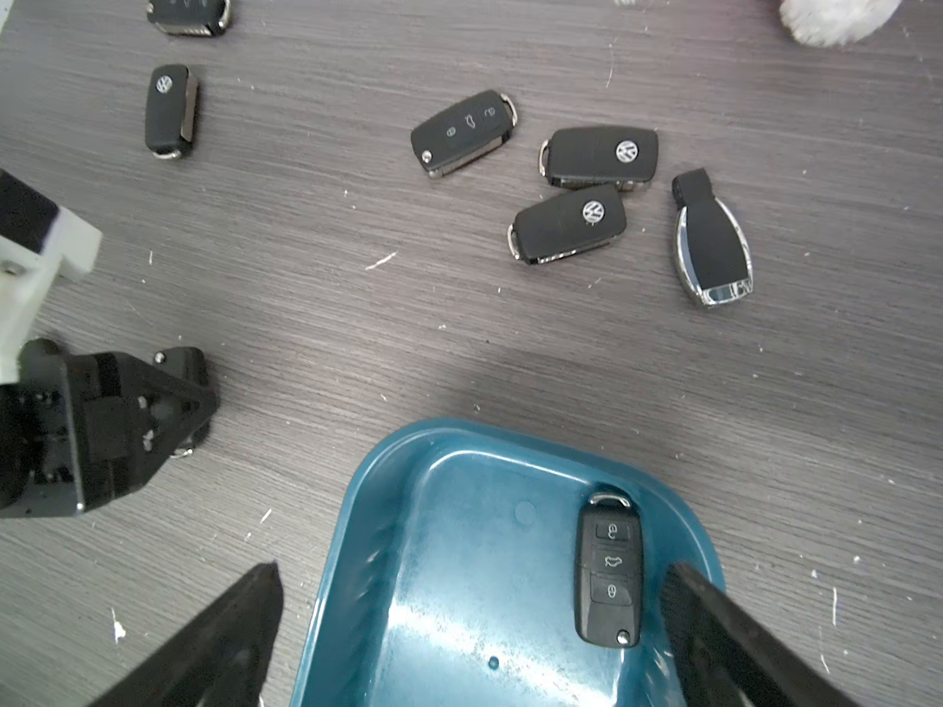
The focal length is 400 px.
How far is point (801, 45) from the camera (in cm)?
23.8
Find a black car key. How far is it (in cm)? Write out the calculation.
Pixel: (467, 131)
Opposite edges: (452, 106), (478, 157)
Size in the image = √((478 - 452)² + (157 - 106)²) = 57 px
True size ≈ 3.5 cm
Depth = focal length × true size / size in the image = 400 × 3.5 / 57 = 24.6 cm
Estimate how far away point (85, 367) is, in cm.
18.0
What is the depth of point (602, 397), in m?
0.232
